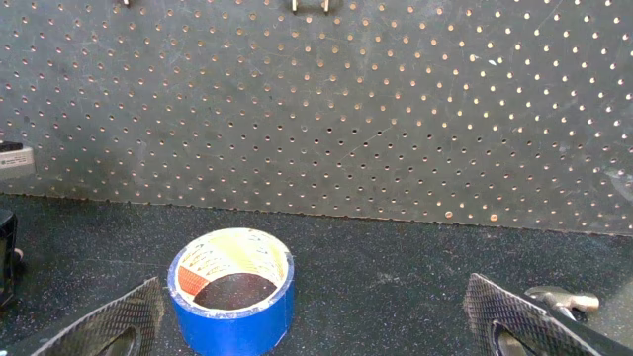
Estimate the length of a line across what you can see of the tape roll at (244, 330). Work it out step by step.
Actual size ~ 8.5 cm
Opposite edges: (170, 291), (293, 291)
Size in the image = 293 - 170 = 123 px
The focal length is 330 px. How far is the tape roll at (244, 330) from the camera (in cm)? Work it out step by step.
Depth = focal length * actual size / size in the image = 330 * 8.5 / 123 = 22.8 cm
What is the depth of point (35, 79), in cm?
33.1
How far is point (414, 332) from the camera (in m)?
0.255
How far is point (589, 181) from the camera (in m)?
0.346
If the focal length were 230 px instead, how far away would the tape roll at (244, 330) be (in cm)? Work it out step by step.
Depth = focal length * actual size / size in the image = 230 * 8.5 / 123 = 15.9 cm
